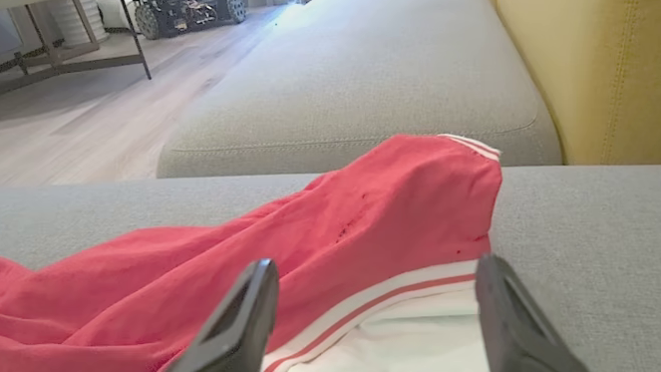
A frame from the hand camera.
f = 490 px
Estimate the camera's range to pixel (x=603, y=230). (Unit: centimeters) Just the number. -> 32.1
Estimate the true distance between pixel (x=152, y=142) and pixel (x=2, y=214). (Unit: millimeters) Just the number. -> 1242
